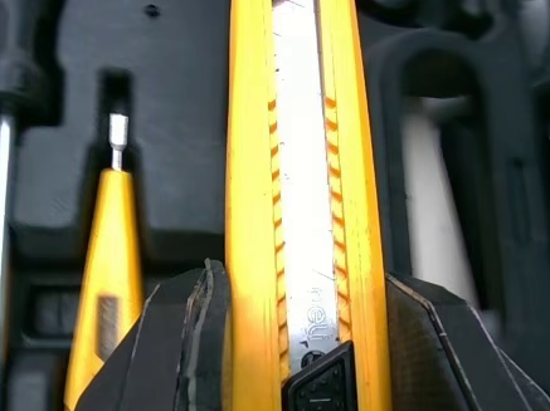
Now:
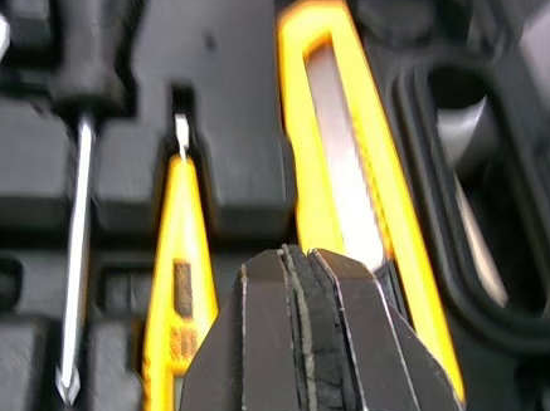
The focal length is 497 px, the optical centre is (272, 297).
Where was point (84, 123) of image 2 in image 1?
[3, 125]
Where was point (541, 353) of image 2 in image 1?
hidden
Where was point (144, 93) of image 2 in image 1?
[71, 82]
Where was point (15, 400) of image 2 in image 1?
out of view
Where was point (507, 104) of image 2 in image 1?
[490, 103]
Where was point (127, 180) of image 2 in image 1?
[49, 200]
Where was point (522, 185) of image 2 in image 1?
[489, 203]
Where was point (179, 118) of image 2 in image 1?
[114, 114]
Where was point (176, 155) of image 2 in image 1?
[108, 164]
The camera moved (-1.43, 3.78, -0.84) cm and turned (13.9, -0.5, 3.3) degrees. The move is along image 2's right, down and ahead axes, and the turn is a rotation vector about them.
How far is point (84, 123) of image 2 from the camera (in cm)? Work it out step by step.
Same point in image 1: (3, 125)
Lens distortion: small
Without the rotation = (3, 125) rotated by (-13.9, 0.5, -3.3) degrees = (16, 267)
Shift in y = 267 - 123 = 144 px
Pixels from centre = 267 - 297 = -30 px
Depth = (focal length * move down - pixels from centre * move ahead) / shift = (497 * 3.78 - (-30) * (-0.84)) / 144 = (1878.66 - 25.2) / 144 = 1853.46 / 144 = 12.9 cm
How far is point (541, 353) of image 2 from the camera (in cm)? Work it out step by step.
Same point in image 1: hidden, so can't triangulate
Depth ~ 12.2 cm
